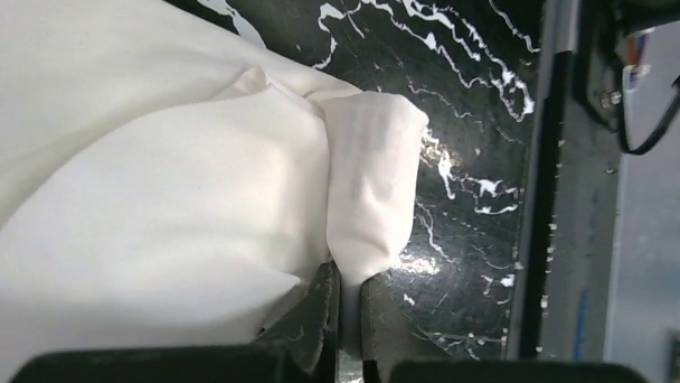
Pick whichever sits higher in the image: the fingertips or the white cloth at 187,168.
The white cloth at 187,168.
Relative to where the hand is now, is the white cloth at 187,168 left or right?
Left.
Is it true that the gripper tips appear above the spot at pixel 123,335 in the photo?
Yes.
